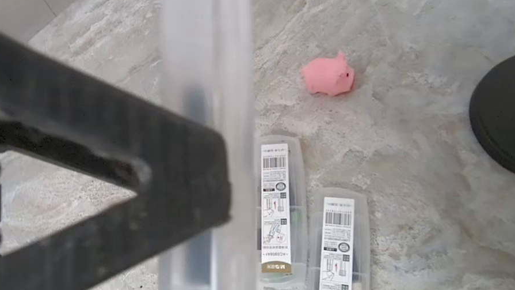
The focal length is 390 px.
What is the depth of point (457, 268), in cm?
30.9
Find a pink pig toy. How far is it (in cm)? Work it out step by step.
Location: (328, 74)
Opposite edges: (305, 82), (352, 69)
Span in pixels = √((352 − 305)² + (82 − 69)²) = 49 px
Physical span ≈ 4.5 cm
Distance from the camera = focal length × physical span ÷ span in pixels = 390 × 4.5 ÷ 49 = 35.8 cm
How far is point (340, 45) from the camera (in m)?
0.411
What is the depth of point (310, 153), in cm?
37.6
